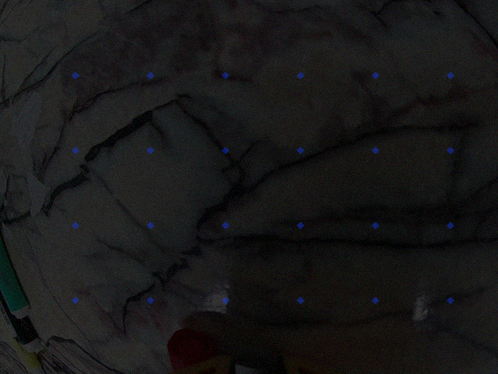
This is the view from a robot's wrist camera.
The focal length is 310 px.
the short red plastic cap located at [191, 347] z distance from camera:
9cm
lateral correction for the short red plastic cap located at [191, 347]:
Left
